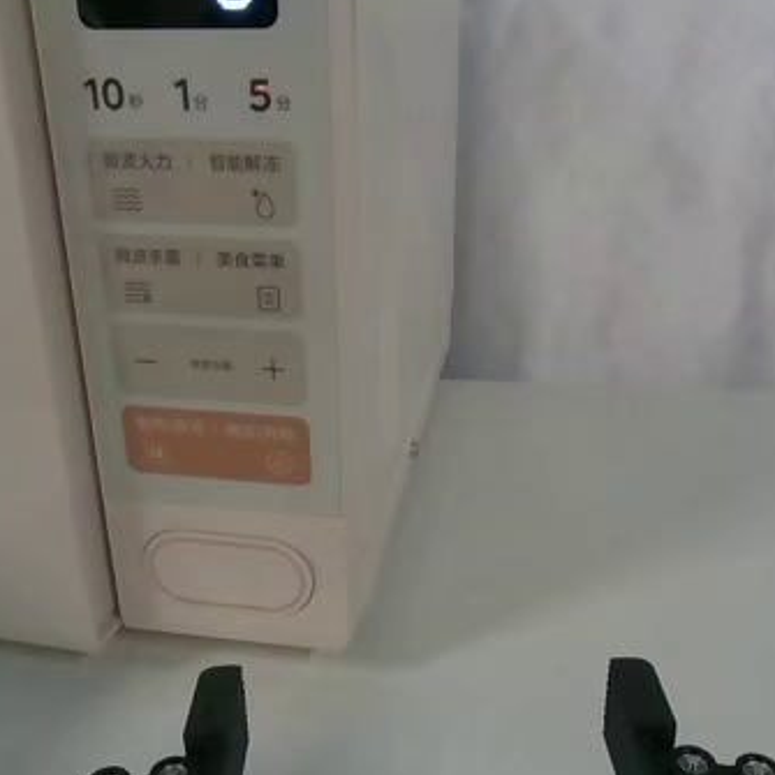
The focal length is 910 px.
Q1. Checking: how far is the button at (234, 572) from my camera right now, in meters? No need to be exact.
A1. In this image, the depth of the button at (234, 572) is roughly 0.30 m.

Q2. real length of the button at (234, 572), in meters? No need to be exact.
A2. The true length of the button at (234, 572), not its pixel size, is 0.06 m.

